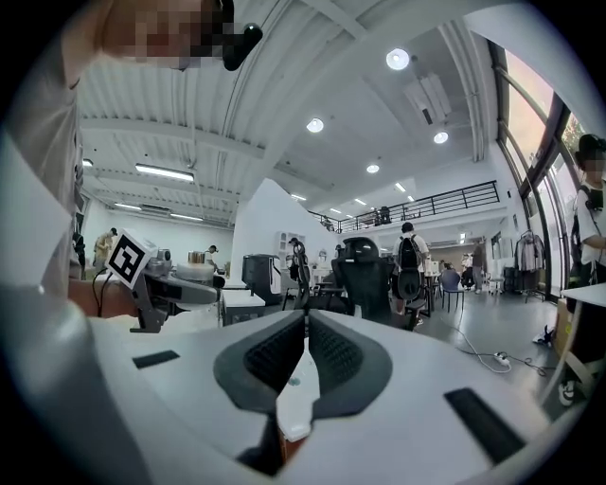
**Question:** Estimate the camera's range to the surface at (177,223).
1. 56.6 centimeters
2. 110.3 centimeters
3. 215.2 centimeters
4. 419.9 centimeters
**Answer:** 4

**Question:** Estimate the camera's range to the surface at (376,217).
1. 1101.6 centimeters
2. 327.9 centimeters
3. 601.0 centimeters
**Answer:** 3

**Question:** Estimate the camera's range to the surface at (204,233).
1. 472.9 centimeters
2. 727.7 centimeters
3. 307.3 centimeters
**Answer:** 1

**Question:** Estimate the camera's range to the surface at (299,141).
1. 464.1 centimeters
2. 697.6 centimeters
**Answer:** 1

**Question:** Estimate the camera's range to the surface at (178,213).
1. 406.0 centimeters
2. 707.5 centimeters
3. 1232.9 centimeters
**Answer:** 1

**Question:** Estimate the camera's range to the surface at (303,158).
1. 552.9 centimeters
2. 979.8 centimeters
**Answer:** 1

